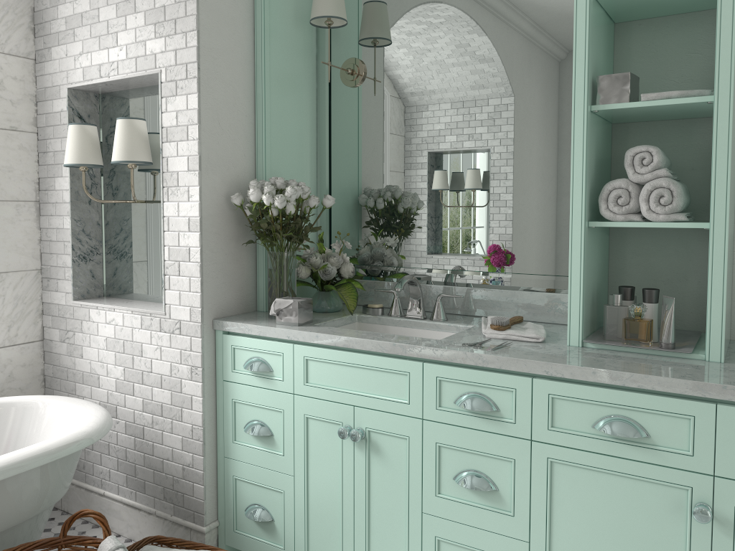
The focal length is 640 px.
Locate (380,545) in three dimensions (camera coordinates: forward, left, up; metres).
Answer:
(2.46, -0.05, -1.15)

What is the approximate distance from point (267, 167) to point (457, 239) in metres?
0.97

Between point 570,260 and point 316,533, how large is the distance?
1513 millimetres

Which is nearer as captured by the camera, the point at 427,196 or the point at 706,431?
the point at 706,431

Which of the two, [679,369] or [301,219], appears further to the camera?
[301,219]

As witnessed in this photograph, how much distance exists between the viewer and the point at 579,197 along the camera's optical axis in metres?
2.27

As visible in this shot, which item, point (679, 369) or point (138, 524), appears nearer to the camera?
point (679, 369)

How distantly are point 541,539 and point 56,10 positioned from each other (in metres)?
3.28

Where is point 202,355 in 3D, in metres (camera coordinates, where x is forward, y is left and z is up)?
(2.82, 0.73, -0.47)

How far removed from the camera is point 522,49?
2.79 meters

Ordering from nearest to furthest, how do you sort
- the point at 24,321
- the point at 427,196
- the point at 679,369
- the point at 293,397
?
1. the point at 679,369
2. the point at 293,397
3. the point at 427,196
4. the point at 24,321

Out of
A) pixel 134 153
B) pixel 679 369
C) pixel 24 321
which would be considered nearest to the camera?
pixel 679 369

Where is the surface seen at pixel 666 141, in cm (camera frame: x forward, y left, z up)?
(251, -118, 42)

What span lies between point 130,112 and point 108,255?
769 mm

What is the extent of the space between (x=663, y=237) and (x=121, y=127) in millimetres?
2366

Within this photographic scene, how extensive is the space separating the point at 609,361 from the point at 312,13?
2.05 metres

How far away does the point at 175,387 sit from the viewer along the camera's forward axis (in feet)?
9.56

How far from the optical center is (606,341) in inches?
90.8

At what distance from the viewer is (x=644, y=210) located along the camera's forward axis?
219 cm

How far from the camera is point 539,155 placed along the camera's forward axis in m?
2.77

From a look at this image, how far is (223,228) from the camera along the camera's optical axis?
2904 mm

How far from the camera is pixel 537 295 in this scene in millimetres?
2794

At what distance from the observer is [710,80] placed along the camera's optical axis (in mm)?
2420
